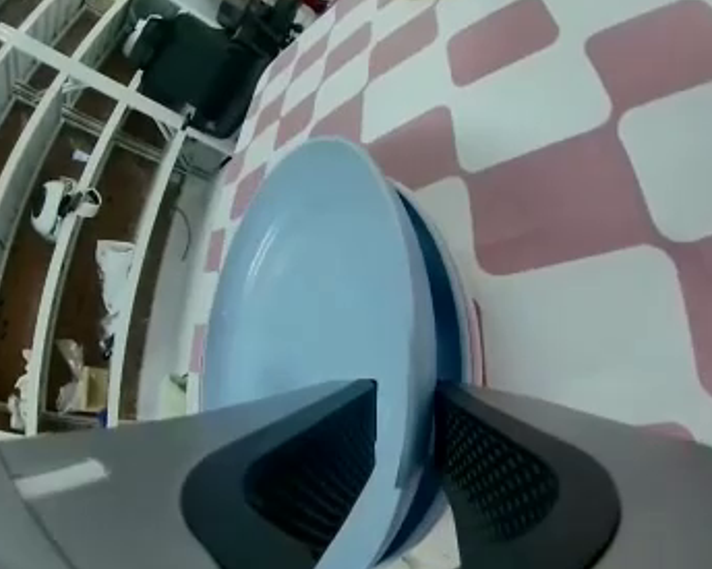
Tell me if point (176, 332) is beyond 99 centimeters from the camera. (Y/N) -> Y
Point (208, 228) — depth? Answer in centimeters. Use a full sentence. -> Point (208, 228) has a depth from the camera of 207.6 centimeters.
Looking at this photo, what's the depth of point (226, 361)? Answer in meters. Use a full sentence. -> From the lens, point (226, 361) is about 0.228 meters away.
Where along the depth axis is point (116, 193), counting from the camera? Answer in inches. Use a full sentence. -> Point (116, 193) is at a depth of 79.3 inches.
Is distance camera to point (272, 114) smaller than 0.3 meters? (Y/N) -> N
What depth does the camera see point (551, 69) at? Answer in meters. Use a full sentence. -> The camera sees point (551, 69) at a depth of 0.136 meters.
